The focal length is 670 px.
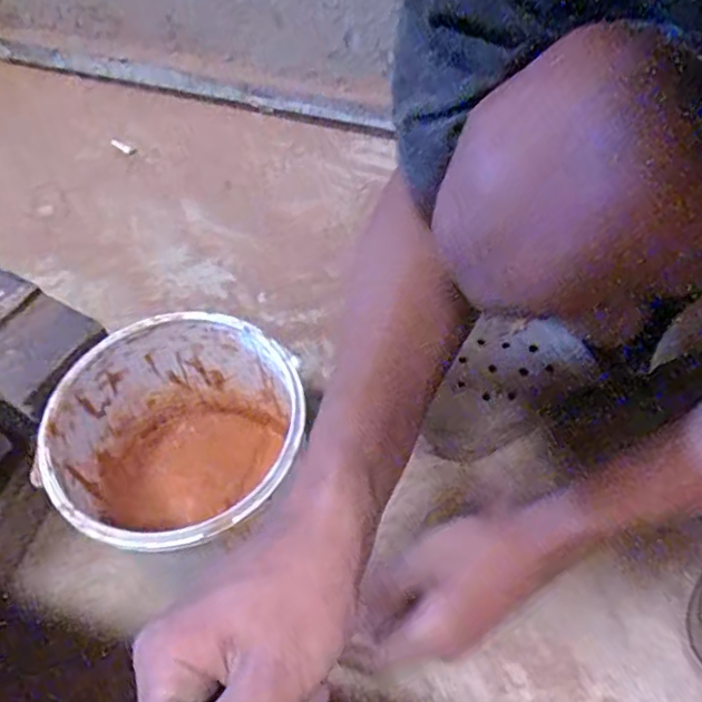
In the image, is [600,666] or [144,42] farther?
[144,42]

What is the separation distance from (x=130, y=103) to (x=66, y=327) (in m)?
0.59

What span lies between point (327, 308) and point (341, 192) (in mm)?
182

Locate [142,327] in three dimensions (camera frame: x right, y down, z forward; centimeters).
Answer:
(-15.9, -1.8, 51.0)

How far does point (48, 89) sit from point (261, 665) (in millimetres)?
985

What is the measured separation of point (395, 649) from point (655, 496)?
167mm

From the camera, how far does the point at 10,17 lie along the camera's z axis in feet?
2.97

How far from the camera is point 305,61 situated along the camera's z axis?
0.85 m

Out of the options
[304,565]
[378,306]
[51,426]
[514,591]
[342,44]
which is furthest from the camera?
[342,44]

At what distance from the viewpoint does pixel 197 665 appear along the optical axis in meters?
0.24

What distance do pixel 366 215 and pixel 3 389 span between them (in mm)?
464

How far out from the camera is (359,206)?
81.8cm

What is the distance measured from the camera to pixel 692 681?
531 mm

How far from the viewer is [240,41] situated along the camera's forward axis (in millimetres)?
851

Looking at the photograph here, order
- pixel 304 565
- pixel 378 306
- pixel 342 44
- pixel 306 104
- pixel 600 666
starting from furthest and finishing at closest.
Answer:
1. pixel 306 104
2. pixel 342 44
3. pixel 378 306
4. pixel 600 666
5. pixel 304 565

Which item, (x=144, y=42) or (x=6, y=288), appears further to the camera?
(x=144, y=42)

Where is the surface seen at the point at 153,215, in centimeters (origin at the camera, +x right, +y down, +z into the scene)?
(-25.3, -17.3, 85.6)

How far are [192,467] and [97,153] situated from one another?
0.58 meters

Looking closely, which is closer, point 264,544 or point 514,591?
point 264,544

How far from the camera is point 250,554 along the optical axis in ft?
0.86

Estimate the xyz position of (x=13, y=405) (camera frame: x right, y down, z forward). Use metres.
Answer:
(-0.238, 0.038, 0.474)

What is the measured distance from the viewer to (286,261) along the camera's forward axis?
786 millimetres

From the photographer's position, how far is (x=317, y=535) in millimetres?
265
